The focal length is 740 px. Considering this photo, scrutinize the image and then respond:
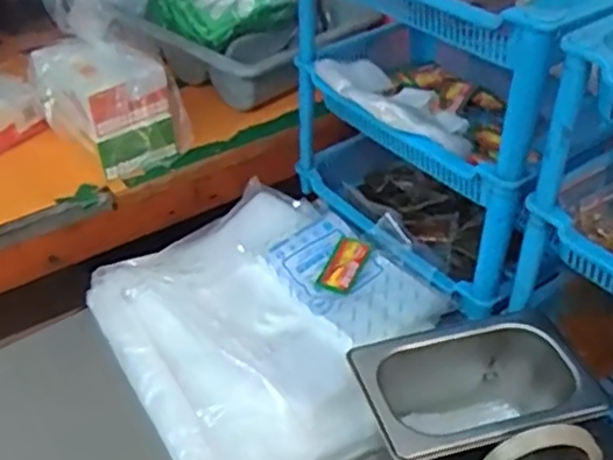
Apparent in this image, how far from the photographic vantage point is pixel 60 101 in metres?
0.96

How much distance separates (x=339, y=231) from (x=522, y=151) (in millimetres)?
235

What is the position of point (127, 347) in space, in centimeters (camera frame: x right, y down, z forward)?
(-16.7, 11.0, 67.5)

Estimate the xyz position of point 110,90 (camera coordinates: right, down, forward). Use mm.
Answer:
(-239, -170, 885)

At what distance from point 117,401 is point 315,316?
0.20m

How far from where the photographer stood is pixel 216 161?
1.00 metres

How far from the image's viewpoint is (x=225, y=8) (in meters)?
1.12

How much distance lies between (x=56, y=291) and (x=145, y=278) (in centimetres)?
37.1

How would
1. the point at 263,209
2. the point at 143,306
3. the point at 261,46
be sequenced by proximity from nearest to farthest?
the point at 143,306 < the point at 263,209 < the point at 261,46

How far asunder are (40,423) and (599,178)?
1.704 ft

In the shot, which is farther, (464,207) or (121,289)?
(464,207)

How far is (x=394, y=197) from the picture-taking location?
0.87m

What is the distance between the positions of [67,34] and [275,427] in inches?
24.41

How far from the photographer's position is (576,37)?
20.67 inches

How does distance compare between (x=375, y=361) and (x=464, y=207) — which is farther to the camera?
(x=464, y=207)

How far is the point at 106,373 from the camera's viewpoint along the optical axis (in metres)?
0.65

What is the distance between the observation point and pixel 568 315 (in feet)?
2.42

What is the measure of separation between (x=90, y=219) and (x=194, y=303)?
281mm

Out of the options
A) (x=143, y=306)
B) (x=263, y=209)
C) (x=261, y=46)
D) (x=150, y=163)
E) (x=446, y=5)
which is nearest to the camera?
(x=446, y=5)

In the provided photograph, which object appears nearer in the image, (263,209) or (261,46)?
(263,209)

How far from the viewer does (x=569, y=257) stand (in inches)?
23.53

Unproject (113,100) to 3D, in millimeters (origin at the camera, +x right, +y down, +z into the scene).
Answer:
(-235, -158, 889)

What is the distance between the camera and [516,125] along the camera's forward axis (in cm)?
59.9
